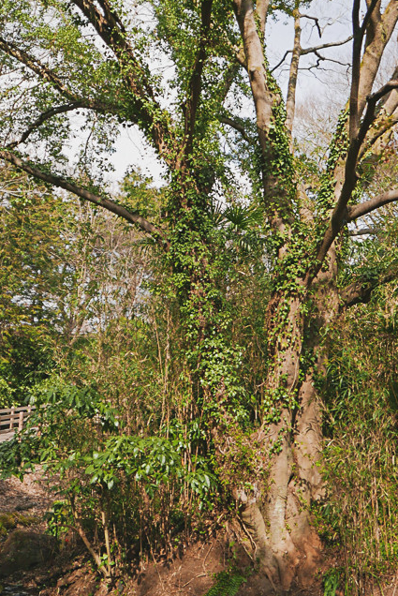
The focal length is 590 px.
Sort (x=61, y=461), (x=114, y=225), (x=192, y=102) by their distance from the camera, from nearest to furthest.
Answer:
1. (x=61, y=461)
2. (x=192, y=102)
3. (x=114, y=225)

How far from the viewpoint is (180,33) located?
8.64 meters

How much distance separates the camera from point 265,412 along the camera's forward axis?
21.9 feet

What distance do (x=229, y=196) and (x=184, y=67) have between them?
197 cm

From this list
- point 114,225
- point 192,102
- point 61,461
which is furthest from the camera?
point 114,225

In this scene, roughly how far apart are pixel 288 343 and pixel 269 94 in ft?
10.1

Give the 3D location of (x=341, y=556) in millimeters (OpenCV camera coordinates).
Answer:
(1387, 2507, 5962)

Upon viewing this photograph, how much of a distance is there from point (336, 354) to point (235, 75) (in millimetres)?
6270

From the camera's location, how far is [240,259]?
302 inches

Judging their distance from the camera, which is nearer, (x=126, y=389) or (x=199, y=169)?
(x=126, y=389)

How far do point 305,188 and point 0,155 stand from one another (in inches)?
164

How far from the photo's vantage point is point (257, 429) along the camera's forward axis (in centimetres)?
693

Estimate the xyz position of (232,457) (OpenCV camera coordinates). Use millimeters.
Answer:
(368, 1741, 6627)

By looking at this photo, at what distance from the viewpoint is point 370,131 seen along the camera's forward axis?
6798 millimetres

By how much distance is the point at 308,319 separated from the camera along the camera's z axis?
6.91m

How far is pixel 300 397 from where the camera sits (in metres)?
6.86

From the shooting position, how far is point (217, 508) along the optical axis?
6.78 metres

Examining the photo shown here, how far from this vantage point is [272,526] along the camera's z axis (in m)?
6.43

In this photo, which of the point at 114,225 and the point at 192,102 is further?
the point at 114,225

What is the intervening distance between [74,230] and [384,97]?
28.1 feet

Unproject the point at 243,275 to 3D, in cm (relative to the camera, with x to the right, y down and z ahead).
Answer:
(56, -30, 757)

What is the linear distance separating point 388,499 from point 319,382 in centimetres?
173
